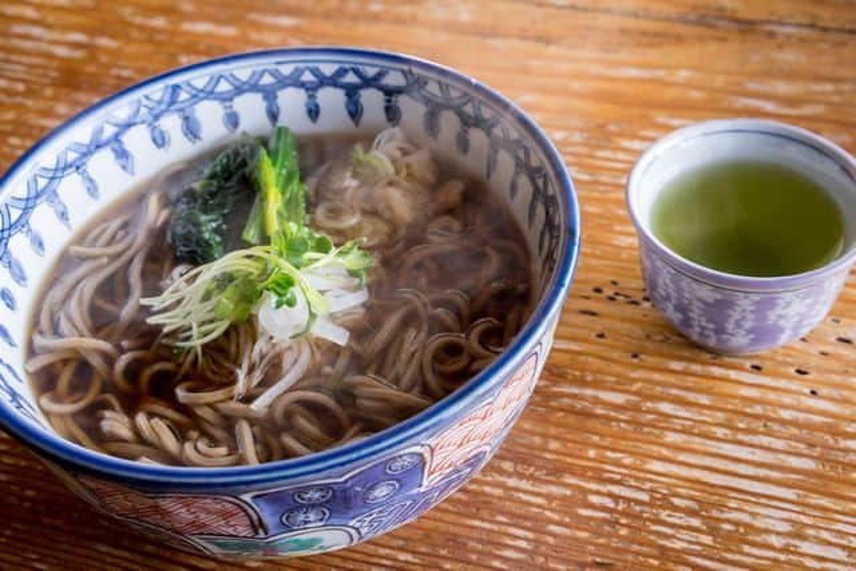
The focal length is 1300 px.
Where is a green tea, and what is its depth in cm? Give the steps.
Pixel: (749, 219)
Edges: (653, 209), (843, 230)
Apparent size = sqrt((843 - 653)^2 + (230 - 209)^2) = 191 px
True size: about 6.2 cm
Depth = focal length * true size / apparent size = 1300 * 6.2 / 191 = 42.2 cm
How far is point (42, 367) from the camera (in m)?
0.38
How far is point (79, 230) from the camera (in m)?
0.41
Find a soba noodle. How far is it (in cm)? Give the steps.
Pixel: (256, 371)
Edges: (35, 387), (524, 254)
Apparent size = sqrt((524 - 35)^2 + (387 - 254)^2) = 507 px
True size: about 14.9 cm
Depth = focal length * true size / apparent size = 1300 * 14.9 / 507 = 38.2 cm
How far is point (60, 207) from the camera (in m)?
0.40
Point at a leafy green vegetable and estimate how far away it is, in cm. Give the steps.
Pixel: (253, 264)
Edges: (178, 344), (296, 141)
Apparent size = sqrt((296 - 178)^2 + (344 - 141)^2) = 235 px
True size: about 6.9 cm
Depth = focal length * true size / apparent size = 1300 * 6.9 / 235 = 38.2 cm
